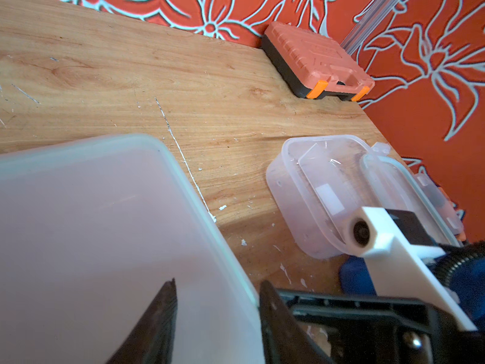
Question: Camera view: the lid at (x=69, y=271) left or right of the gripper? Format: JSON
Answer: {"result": "left"}

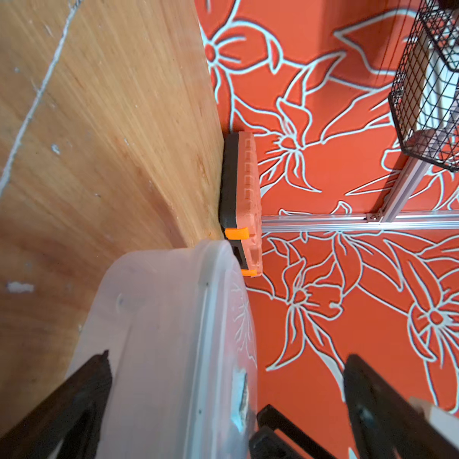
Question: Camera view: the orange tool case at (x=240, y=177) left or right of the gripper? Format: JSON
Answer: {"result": "right"}

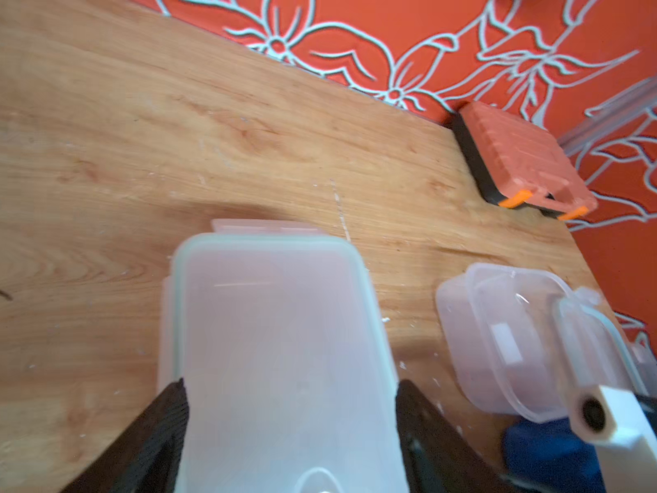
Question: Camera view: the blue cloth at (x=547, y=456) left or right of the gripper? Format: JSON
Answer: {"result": "right"}

